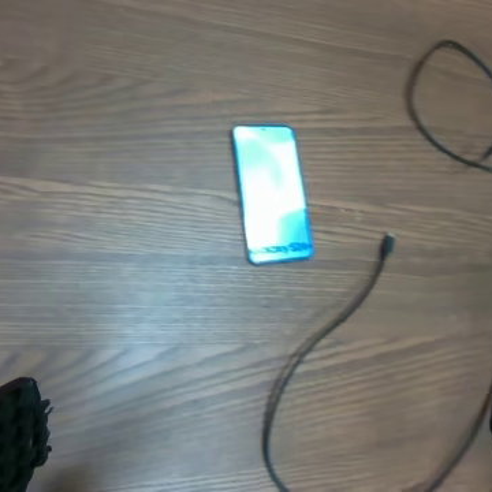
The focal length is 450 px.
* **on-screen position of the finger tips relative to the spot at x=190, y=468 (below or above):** above
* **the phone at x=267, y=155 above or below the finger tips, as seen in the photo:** above
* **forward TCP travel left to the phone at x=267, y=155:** 42.3 centimetres
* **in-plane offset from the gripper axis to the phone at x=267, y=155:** 0.7 centimetres right / 5.5 centimetres down
